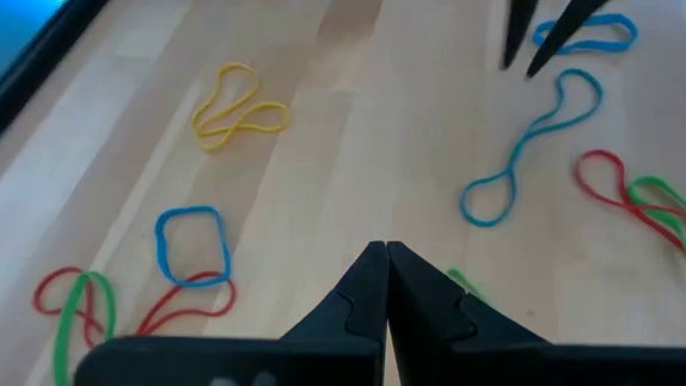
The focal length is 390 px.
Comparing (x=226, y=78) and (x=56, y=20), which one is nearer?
(x=226, y=78)

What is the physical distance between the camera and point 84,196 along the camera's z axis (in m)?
0.279

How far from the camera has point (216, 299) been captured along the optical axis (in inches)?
9.06

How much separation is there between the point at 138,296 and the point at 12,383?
0.080m

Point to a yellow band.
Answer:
[237,106]

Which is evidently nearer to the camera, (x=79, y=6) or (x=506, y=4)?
(x=506, y=4)

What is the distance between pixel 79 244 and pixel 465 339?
283mm

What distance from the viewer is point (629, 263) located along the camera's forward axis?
0.214 meters

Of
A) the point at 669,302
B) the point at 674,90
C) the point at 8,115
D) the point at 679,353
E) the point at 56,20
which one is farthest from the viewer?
the point at 56,20

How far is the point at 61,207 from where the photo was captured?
0.276 metres

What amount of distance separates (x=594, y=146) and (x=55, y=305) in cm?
36.0

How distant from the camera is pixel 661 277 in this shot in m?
0.209

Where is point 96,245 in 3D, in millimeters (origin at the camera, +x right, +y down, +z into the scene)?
(-167, 36, 257)

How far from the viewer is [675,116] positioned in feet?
0.840

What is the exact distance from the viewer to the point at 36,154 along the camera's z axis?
0.997 feet

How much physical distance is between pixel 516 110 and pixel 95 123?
1.081ft

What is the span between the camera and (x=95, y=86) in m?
0.337

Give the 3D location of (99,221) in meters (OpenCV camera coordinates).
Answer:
(-0.170, 0.020, 0.266)
